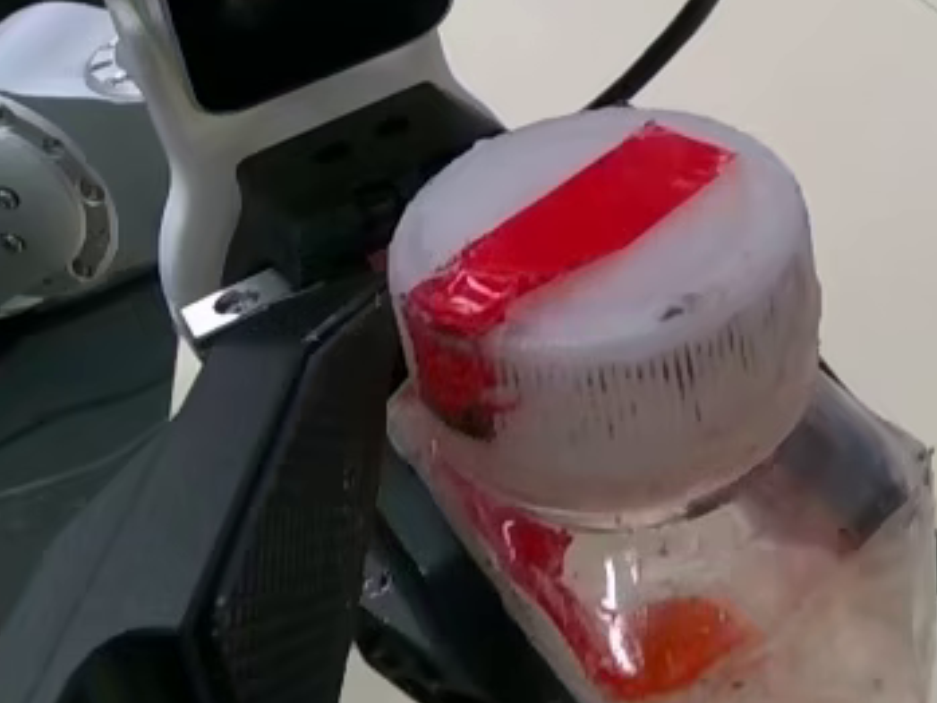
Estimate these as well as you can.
If the camera pans steadily, which direction, right or left, keeps the red strip at 640,181 in view the longest?
=> right
In normalised coordinates running from -1 at the right edge to +1 at the left edge, is the red strip at 640,181's horizontal coordinate negative or positive?
=> negative
